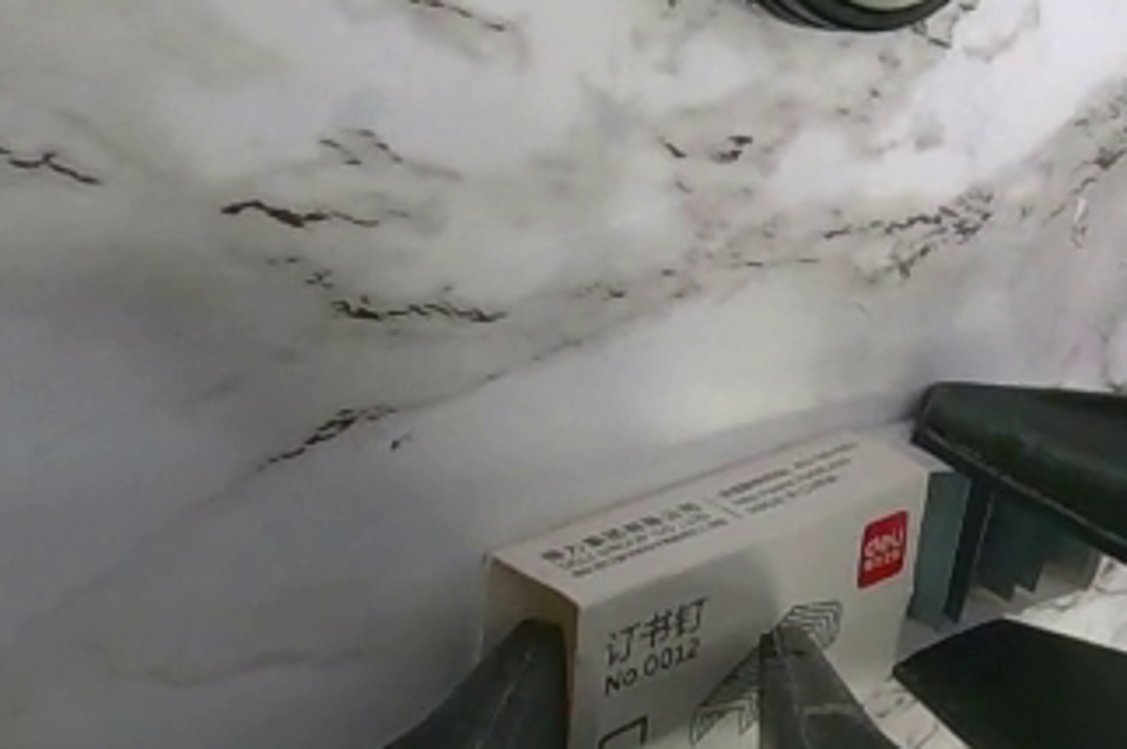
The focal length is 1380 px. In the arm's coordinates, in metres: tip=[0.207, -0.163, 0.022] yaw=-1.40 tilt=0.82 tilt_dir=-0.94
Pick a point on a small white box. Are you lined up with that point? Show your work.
Small white box: pixel (666, 586)
Where the gripper would land, going straight down: (661, 655)
Offset right in the picture ~ -0.002 m
Offset up in the picture ~ 0.013 m
Picture right, in the arm's axes = (cos(yaw), sin(yaw)) = (cos(-1.40), sin(-1.40)) = (0.170, -0.985)
Picture up, in the arm's axes = (-sin(yaw), cos(yaw)) = (0.985, 0.170)
Move = offset right * picture right + offset up * picture up = -0.002 * (0.170, -0.985) + 0.013 * (0.985, 0.170) = (0.012, 0.004) m
Goal = tip + move = (0.207, -0.163) + (0.012, 0.004) = (0.219, -0.159) m
Distance to move = sqrt(0.012**2 + 0.004**2) = 0.013 m
Lined up (within 0.02 m)? 0.013 < 0.02, so yes
